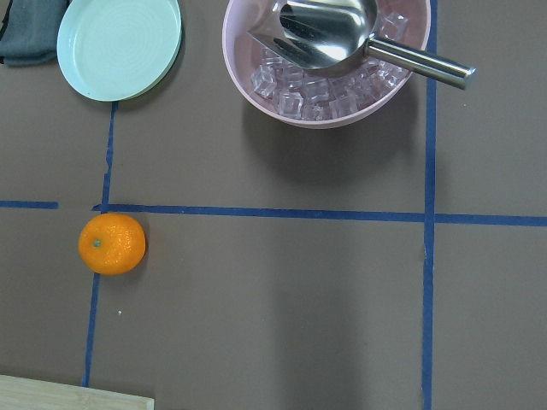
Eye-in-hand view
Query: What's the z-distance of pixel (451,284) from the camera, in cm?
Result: 41.8 cm
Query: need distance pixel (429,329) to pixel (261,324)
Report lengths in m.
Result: 0.184 m
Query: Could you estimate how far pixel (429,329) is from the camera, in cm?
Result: 41.8 cm
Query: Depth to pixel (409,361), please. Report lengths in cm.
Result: 41.9 cm
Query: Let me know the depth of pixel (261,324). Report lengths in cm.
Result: 45.8 cm
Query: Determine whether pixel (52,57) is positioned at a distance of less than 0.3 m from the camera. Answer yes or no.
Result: no
